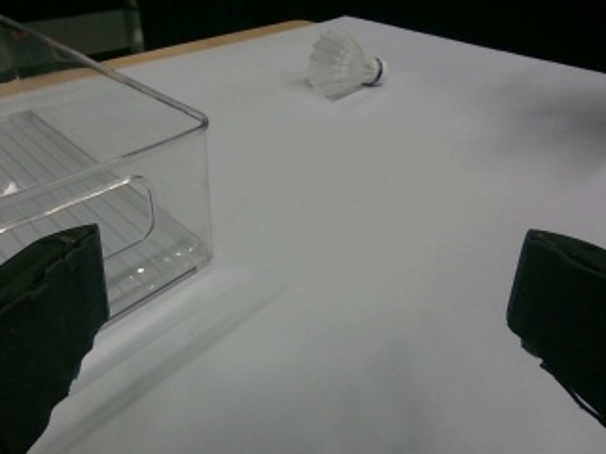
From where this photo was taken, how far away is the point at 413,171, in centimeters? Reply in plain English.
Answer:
Maybe 30.7 cm.
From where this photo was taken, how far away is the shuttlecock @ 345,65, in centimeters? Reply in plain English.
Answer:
Maybe 40.1 cm.
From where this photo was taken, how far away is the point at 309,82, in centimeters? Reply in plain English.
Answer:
Maybe 42.5 cm.
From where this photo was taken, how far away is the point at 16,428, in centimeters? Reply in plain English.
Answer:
Maybe 6.0 cm.
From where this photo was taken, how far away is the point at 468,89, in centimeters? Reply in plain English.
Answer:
Maybe 45.2 cm.
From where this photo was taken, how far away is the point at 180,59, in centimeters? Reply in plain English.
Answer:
Maybe 46.7 cm.
